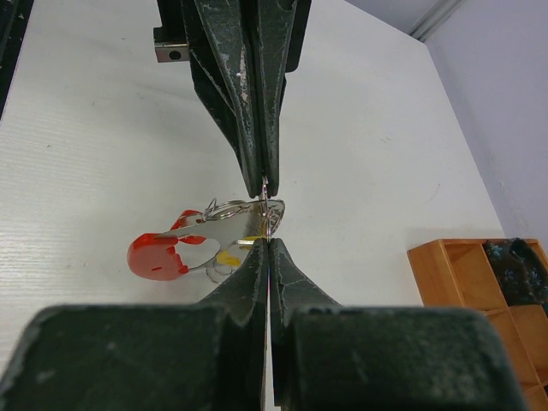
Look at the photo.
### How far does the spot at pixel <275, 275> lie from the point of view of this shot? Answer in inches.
3.9 in

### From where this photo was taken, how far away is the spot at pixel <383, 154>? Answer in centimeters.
48.5 cm

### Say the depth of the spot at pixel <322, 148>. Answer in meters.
0.424 m

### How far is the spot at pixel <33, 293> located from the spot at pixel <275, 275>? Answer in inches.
7.9 in

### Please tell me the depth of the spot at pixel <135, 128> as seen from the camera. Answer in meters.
0.306 m

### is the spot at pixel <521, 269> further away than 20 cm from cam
Yes

